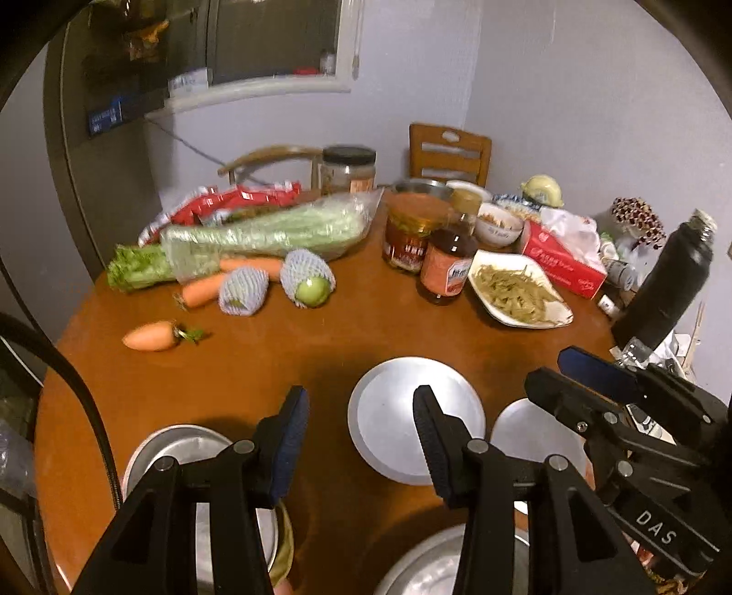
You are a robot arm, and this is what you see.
Seen from the camera, the round wooden table located at x=366, y=334 lies at a depth of 32.2 cm.
Between the bag located at x=275, y=229 and the surface at x=460, y=412, the one closer to the camera is the surface at x=460, y=412.
Measured from the camera, the farther of the surface at x=463, y=128 and the sauce bottle located at x=446, y=265 is the surface at x=463, y=128.
The camera is separated from the metal plate located at x=183, y=453 by 17.1 cm.
Depth-wise, the surface at x=171, y=154 exceeds the surface at x=553, y=162 by 13.2 cm.
The z-distance from the camera to the surface at x=143, y=310 is 31.1 cm.
The camera sees the surface at x=419, y=282 at a depth of 37.2 cm.
